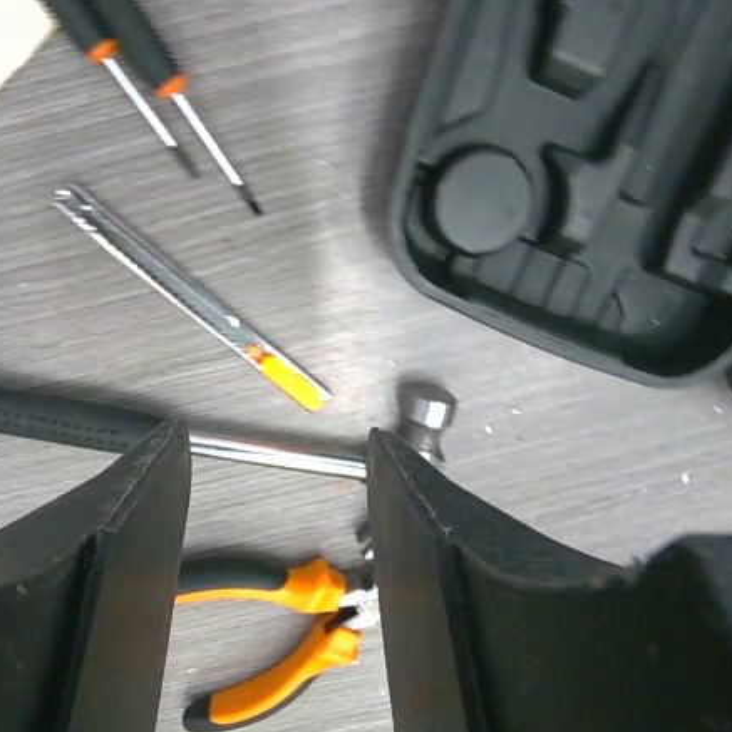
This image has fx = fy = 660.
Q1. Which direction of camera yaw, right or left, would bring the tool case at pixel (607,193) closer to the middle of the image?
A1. right

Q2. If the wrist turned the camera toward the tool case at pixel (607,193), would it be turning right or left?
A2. right

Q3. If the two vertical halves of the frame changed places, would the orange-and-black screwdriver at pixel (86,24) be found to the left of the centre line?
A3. no

